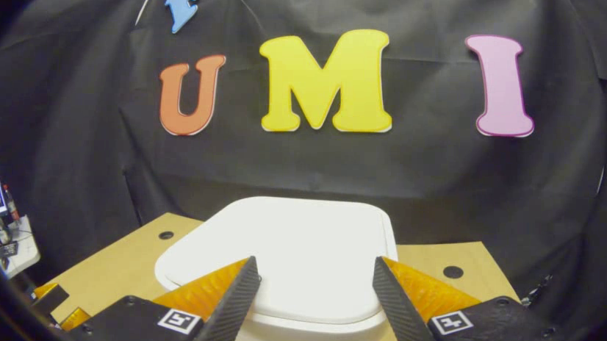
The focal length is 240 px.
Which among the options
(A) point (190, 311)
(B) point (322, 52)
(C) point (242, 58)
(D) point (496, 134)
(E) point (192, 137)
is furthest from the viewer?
(E) point (192, 137)

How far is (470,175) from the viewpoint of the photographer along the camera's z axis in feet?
1.558

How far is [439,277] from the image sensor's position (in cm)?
44.5

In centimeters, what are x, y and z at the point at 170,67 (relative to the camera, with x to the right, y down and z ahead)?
(-52.2, -44.0, 71.6)

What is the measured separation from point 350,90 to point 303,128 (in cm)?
17.2

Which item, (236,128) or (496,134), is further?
(236,128)

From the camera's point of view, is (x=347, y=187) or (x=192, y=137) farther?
(x=192, y=137)

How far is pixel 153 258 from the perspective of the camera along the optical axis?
1.802 ft

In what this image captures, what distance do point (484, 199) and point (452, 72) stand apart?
383 mm

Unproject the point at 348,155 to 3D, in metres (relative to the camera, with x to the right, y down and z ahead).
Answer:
(0.116, -0.044, 0.593)

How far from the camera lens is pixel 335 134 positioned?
59.2 centimetres

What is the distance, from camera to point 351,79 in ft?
1.749

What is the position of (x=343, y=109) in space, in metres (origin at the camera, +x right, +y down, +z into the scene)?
(0.099, -0.173, 0.564)

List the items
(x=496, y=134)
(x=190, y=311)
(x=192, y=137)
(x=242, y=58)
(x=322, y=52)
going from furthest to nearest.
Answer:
1. (x=192, y=137)
2. (x=242, y=58)
3. (x=322, y=52)
4. (x=496, y=134)
5. (x=190, y=311)

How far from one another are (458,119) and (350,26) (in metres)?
0.382

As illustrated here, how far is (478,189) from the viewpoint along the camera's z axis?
480mm

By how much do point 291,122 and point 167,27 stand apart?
0.782 meters

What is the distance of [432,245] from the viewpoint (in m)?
0.578

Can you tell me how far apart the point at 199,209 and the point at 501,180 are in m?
0.982

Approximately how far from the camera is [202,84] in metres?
0.682

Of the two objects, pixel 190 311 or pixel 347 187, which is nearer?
pixel 190 311

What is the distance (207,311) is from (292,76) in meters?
0.615

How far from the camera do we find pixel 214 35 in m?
0.631
